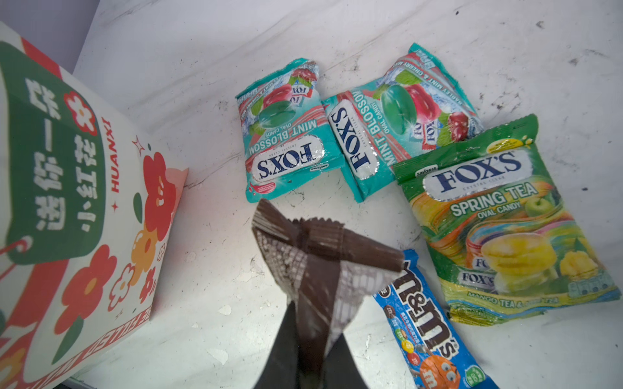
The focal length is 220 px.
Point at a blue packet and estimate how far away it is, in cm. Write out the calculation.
Pixel: (442, 363)
Endpoints: (401, 350), (448, 321)
Size in pixels = sqrt((448 - 401)^2 + (350 - 321)^2) = 55 px
Physical size: about 5.0 cm
Depth = focal length * physical size / size in pixels = 220 * 5.0 / 55 = 20.0 cm
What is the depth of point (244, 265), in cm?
27.9
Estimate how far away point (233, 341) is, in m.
0.260
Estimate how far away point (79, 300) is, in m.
0.132
